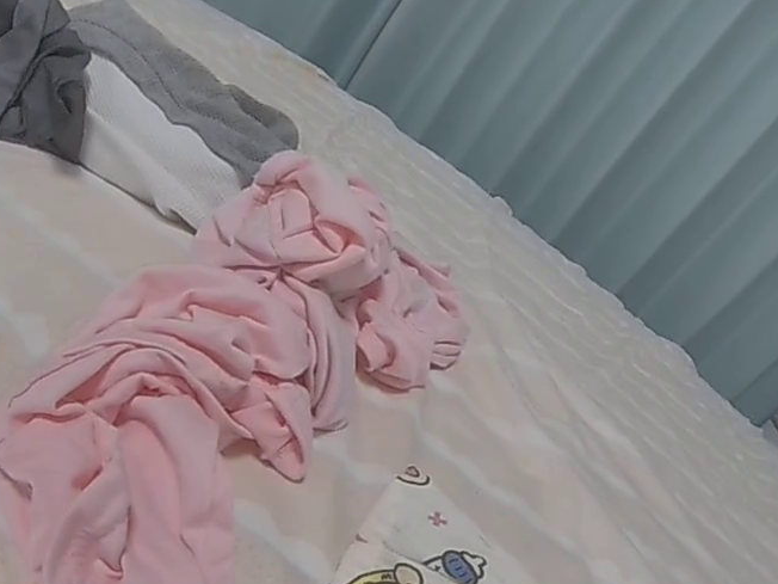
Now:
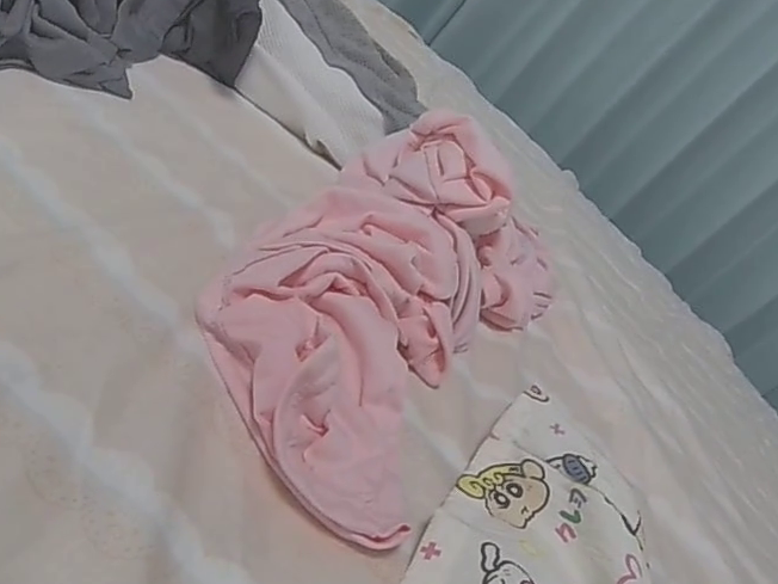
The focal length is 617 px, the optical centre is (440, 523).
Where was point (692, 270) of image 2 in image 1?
[647, 279]
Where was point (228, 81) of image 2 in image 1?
[72, 157]
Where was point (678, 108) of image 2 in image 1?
[608, 117]
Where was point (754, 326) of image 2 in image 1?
[716, 329]
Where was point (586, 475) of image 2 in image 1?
[472, 576]
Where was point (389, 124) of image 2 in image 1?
[241, 179]
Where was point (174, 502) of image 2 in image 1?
out of view
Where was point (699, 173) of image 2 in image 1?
[639, 182]
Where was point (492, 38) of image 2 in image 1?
[415, 63]
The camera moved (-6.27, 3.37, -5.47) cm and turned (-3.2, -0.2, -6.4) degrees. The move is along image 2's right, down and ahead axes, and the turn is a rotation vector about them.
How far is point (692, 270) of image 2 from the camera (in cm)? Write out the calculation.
In image 1: (647, 279)
Lens distortion: too large to triangulate
Depth ~ 133.0 cm
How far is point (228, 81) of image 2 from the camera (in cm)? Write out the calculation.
In image 1: (72, 157)
Lens distortion: too large to triangulate
Depth ~ 39.0 cm
